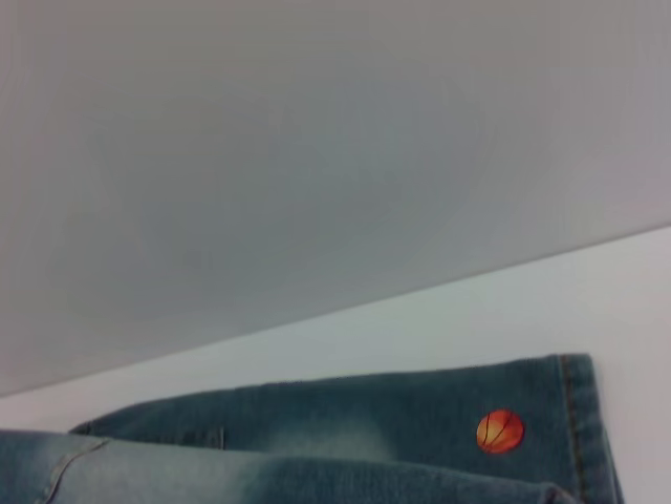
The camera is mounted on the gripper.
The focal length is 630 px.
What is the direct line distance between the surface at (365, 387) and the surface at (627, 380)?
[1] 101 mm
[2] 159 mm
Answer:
[2] 159 mm
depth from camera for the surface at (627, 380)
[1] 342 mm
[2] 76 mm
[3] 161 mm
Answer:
[1] 342 mm
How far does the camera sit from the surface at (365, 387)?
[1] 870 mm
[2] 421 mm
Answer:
[2] 421 mm
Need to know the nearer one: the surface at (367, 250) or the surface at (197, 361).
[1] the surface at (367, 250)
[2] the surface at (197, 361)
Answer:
[1] the surface at (367, 250)
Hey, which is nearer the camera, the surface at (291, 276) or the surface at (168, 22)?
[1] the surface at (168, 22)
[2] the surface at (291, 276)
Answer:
[1] the surface at (168, 22)
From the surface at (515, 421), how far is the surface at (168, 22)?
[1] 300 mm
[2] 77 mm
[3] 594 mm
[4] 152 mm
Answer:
[1] 300 mm
